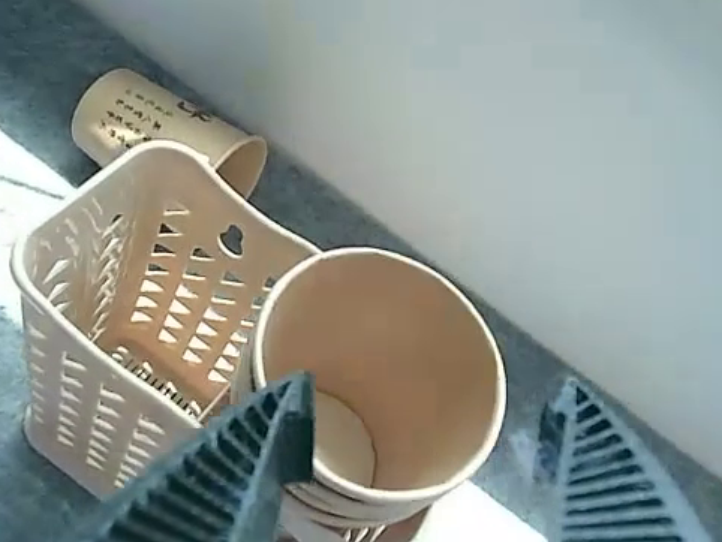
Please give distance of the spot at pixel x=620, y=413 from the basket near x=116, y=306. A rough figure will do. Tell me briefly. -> Roughly 0.34 m in a straight line.
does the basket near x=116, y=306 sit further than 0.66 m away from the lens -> No.
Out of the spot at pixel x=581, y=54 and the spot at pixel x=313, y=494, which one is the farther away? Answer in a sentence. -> The more distant is the spot at pixel x=581, y=54.
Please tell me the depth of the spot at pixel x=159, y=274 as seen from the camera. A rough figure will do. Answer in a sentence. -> The depth is 0.29 m.
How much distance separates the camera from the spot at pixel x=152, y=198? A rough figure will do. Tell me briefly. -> 0.25 m.
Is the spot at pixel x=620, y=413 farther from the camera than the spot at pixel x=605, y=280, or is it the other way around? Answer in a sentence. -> The spot at pixel x=620, y=413 lies farther out.
